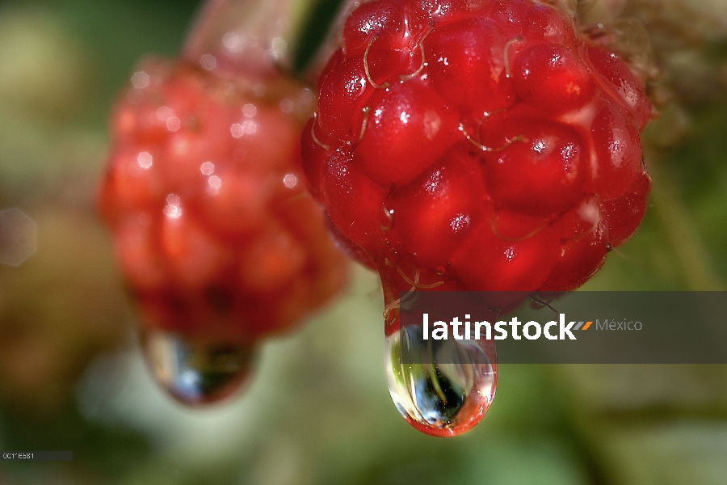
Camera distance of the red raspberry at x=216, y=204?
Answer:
About 0.048 metres.
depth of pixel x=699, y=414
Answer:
About 0.057 metres.
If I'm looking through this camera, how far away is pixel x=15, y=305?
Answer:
About 0.063 metres.
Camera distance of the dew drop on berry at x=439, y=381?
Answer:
About 0.040 metres.
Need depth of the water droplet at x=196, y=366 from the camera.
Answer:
About 0.053 metres.
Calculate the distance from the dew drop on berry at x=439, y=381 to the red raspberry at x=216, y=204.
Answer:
About 0.014 metres.
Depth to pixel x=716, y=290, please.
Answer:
About 0.056 metres.
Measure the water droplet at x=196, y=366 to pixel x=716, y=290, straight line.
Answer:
About 0.026 metres.
